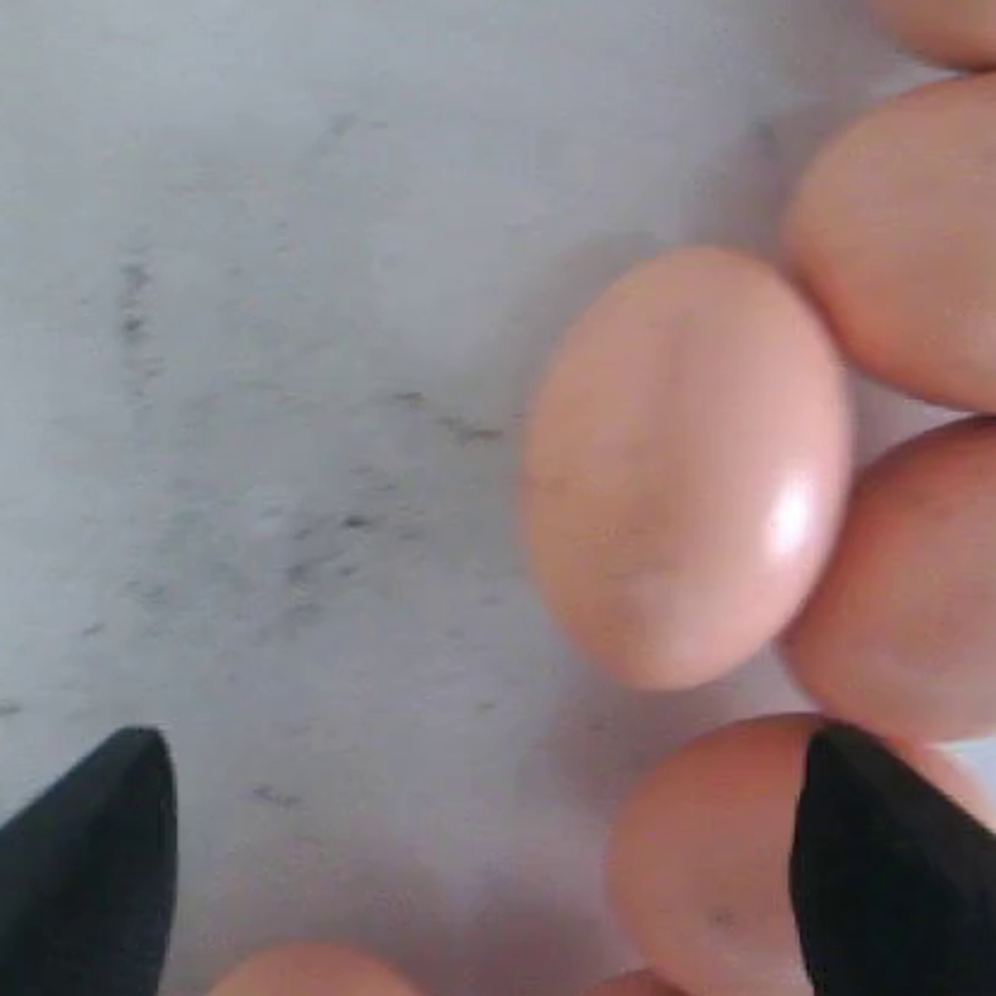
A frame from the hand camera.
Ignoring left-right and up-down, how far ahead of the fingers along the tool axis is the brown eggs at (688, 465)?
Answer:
2.6 centimetres
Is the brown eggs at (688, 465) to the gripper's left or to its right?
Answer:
Right
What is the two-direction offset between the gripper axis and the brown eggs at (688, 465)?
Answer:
2.2 centimetres to the right, 2.8 centimetres up
